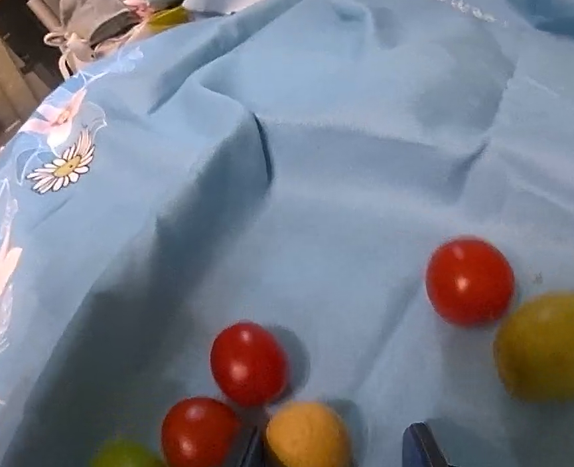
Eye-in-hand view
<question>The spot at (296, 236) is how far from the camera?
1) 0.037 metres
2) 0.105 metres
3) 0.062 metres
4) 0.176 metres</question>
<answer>4)</answer>
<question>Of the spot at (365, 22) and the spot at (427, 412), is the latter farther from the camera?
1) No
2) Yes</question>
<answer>1)</answer>
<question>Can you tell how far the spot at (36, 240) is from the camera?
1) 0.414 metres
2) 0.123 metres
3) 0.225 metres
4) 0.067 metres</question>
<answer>3)</answer>
